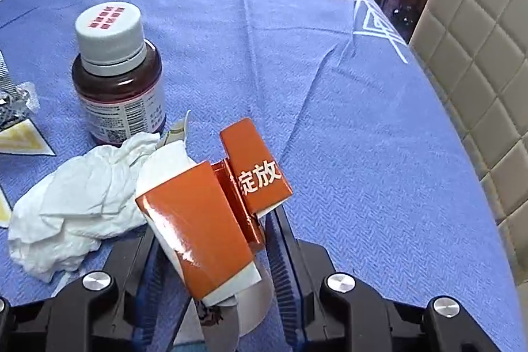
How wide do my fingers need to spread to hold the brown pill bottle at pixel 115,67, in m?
0.042 m

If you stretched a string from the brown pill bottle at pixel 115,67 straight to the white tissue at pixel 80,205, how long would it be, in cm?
6.0 cm

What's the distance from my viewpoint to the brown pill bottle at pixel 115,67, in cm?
14.6 cm

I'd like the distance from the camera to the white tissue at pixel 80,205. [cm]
13.5 cm

